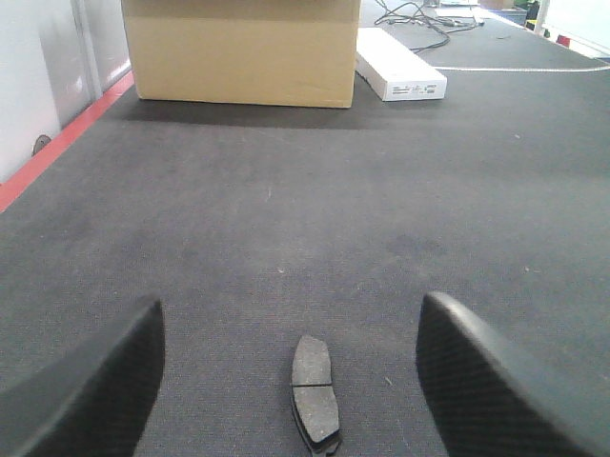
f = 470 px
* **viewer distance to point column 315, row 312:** 47cm
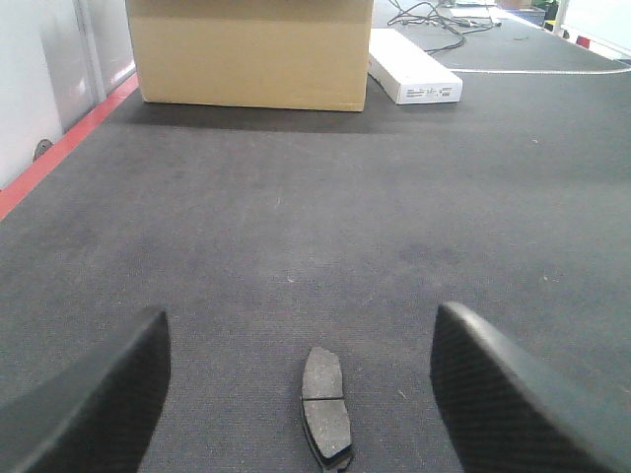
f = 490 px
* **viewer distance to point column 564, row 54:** 145cm
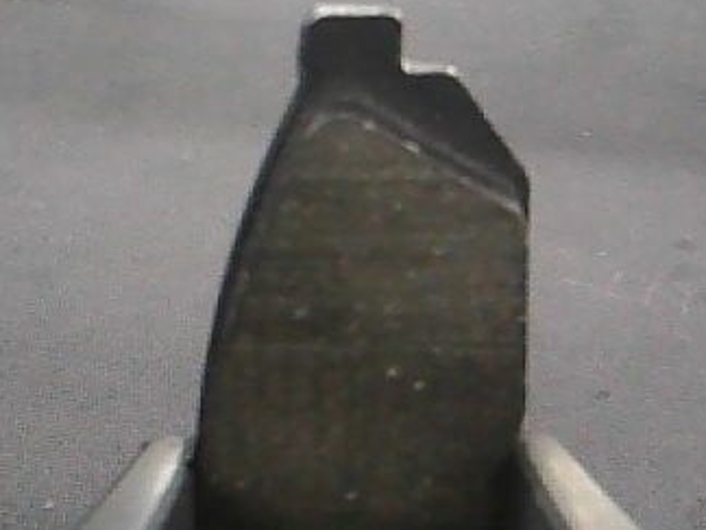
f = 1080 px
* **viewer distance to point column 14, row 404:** 50cm
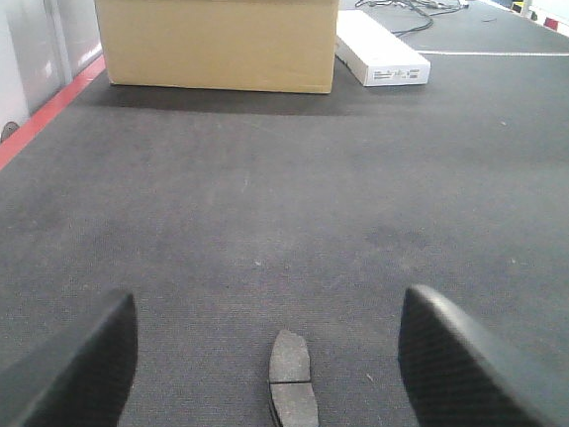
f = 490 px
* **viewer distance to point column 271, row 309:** 46cm
